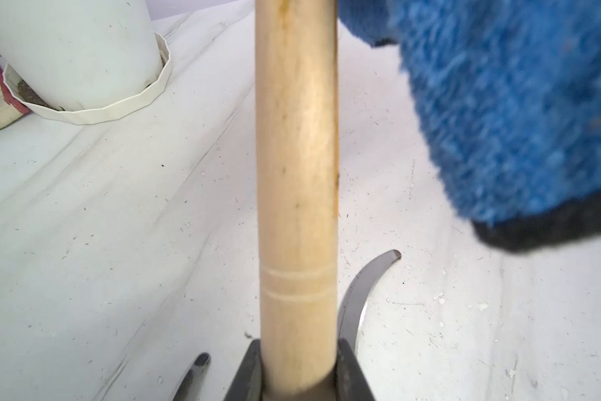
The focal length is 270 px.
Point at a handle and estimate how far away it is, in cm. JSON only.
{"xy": [296, 154], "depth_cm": 6.7}
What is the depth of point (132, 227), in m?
0.236
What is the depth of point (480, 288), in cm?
23.9
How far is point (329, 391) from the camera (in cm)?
7.9
